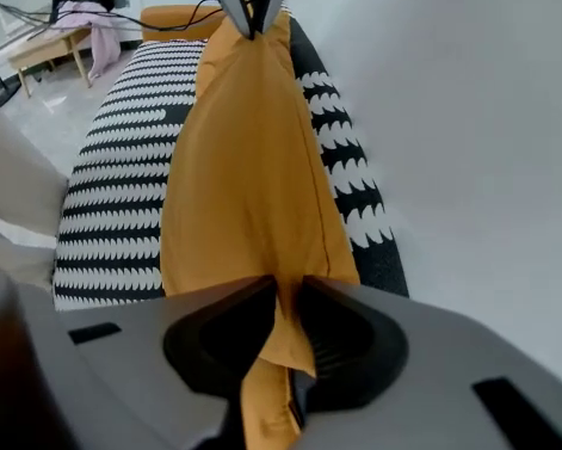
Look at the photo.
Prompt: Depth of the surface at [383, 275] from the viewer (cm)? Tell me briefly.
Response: From the viewpoint of this photo, the surface at [383, 275] is 18.7 cm away.

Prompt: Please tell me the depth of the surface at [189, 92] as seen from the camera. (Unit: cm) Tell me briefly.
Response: The distance between the lens and the surface at [189, 92] is 46.7 cm.

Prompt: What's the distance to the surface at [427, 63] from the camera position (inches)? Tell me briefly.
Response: The depth of the surface at [427, 63] is 4.1 in.

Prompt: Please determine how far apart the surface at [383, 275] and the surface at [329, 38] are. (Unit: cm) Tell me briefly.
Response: Between the surface at [383, 275] and the surface at [329, 38], the distance is 42.8 cm.

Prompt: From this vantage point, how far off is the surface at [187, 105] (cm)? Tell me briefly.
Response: The surface at [187, 105] is at a depth of 45.6 cm.

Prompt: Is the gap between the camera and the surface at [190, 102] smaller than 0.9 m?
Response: Yep.

